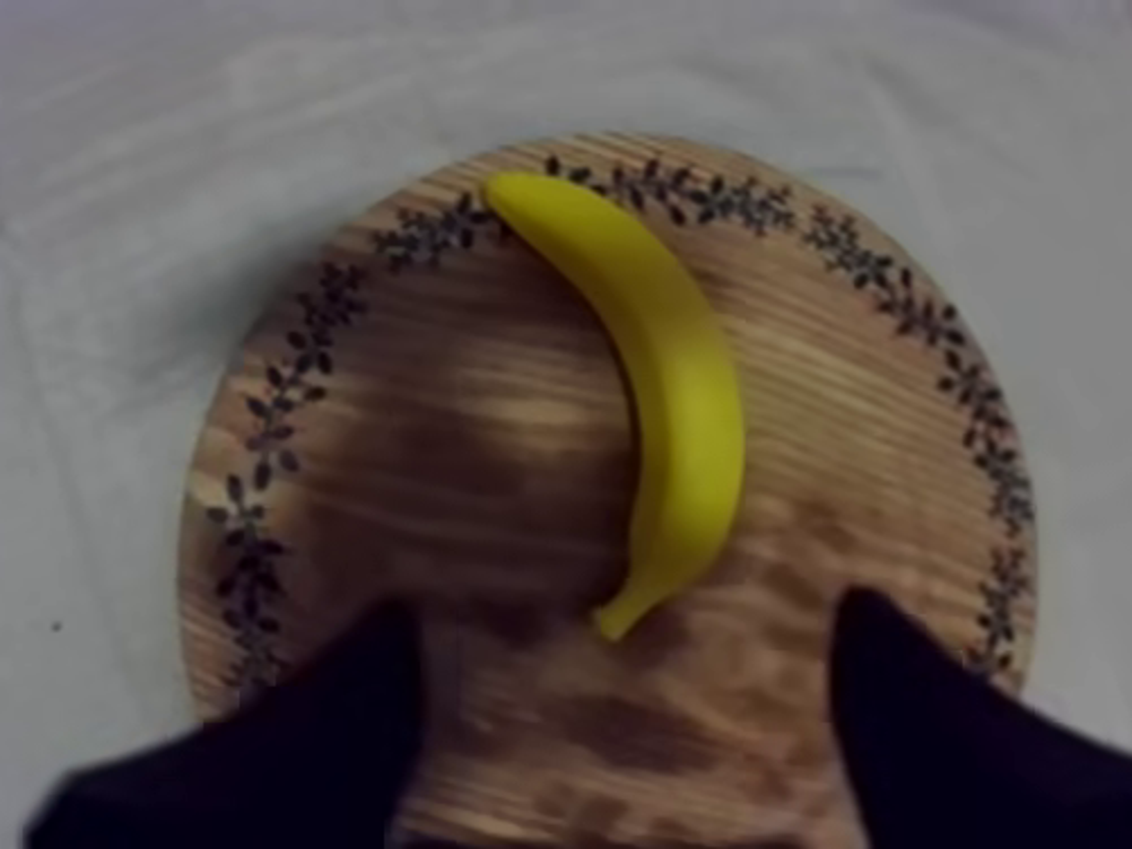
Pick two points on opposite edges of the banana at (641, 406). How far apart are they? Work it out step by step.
True size ≈ 12.6 cm
Endpoints: (586, 189), (687, 585)
Size in the image = √((687 - 586)² + (585 - 189)²) = 409 px
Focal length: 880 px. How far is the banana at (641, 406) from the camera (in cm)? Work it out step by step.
Distance = focal length × true size / size in the image = 880 × 12.6 / 409 = 27.1 cm
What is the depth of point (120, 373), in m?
0.24
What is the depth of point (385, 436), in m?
0.27
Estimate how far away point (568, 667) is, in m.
0.28
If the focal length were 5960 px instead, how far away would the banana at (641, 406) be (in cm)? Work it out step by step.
Distance = focal length × true size / size in the image = 5960 × 12.6 / 409 = 183.6 cm
